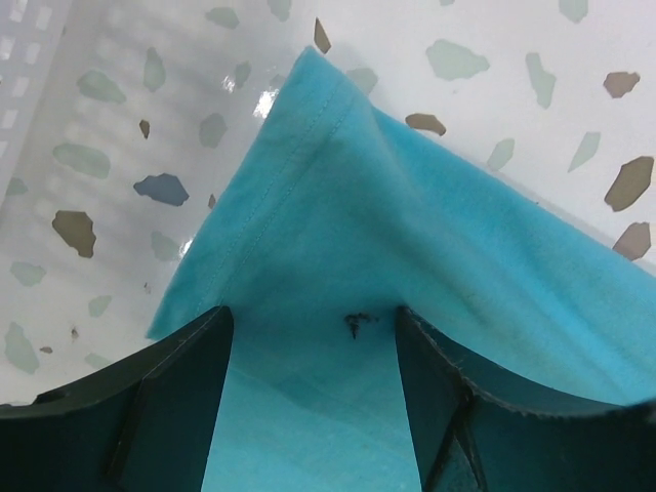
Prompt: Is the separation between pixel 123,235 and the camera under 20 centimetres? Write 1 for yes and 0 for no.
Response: 1

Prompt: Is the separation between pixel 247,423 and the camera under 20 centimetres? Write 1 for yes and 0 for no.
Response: 1

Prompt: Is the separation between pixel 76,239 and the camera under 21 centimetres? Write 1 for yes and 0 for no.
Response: 1

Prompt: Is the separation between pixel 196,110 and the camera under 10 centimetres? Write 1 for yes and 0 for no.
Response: 0

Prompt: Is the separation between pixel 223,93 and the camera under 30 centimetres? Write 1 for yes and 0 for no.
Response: 1

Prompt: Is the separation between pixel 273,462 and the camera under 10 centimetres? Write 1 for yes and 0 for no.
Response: 0

